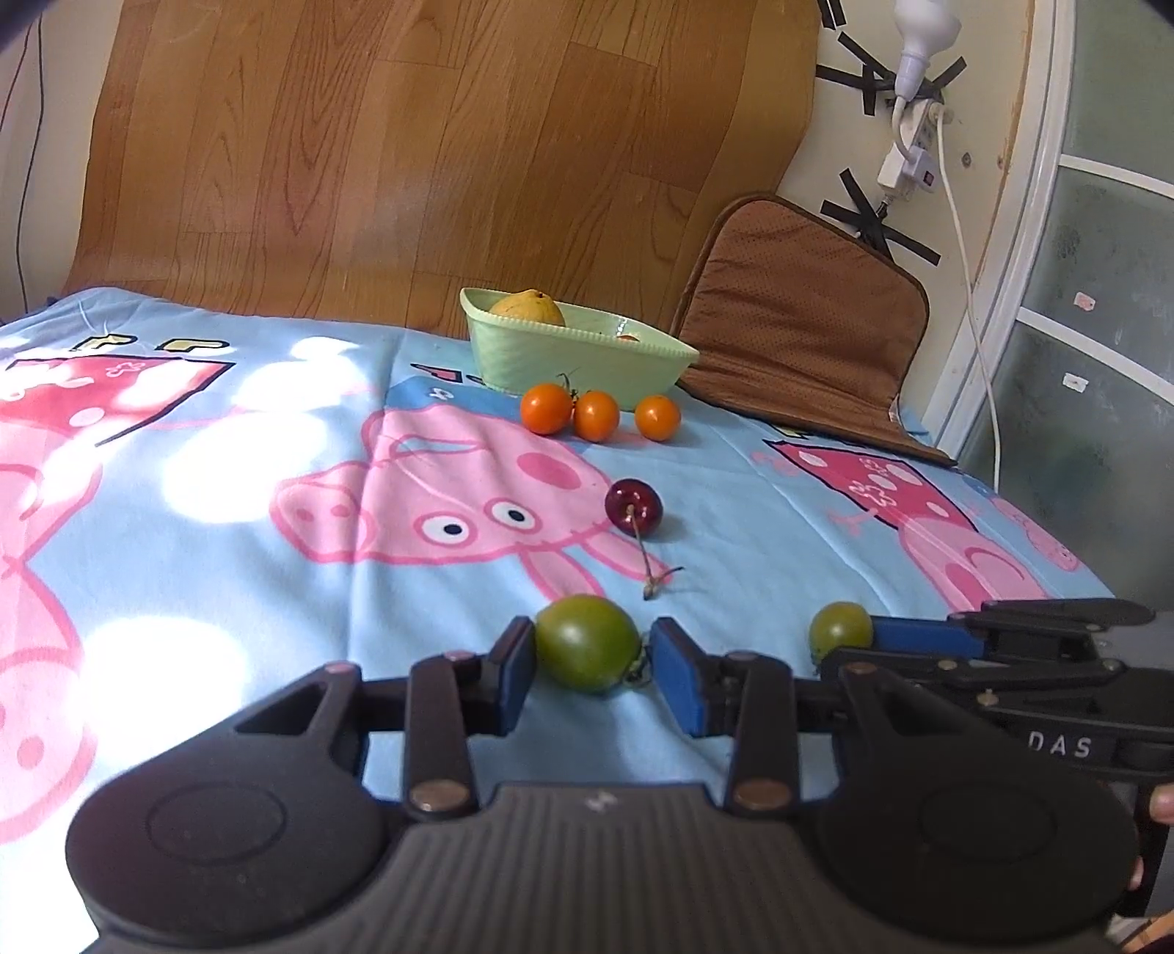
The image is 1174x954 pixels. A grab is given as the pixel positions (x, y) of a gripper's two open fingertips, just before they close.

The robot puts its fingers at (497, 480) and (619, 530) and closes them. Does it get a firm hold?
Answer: No

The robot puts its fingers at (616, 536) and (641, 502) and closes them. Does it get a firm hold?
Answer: Yes

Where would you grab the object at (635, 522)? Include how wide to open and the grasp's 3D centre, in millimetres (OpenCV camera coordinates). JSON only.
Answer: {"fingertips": [[569, 494], [692, 538]], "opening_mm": 59, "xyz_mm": [13, 5, 246]}

